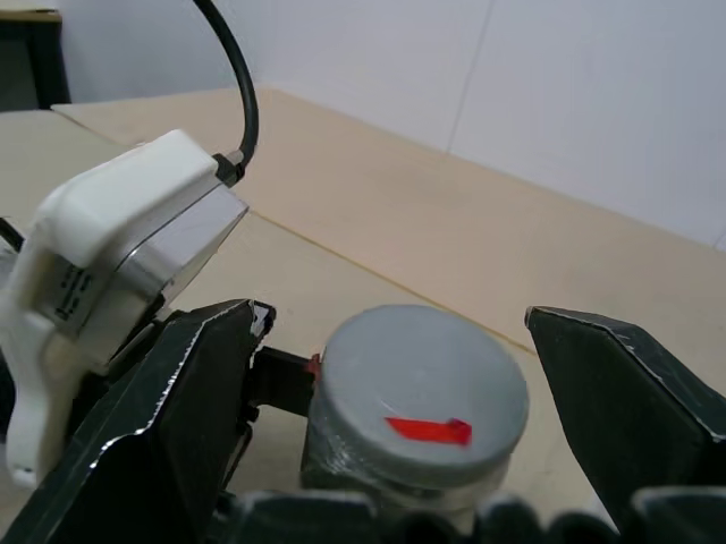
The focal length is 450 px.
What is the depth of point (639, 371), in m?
0.067
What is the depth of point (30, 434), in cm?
11.5
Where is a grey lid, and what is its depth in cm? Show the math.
Pixel: (420, 380)
Edges: (322, 364), (522, 430)
Apparent size = sqrt((522 - 322)^2 + (430 - 364)^2) = 211 px
Physical size ≈ 5.0 cm
Depth = focal length * physical size / apparent size = 450 * 5.0 / 211 = 10.7 cm
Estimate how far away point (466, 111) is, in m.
0.671
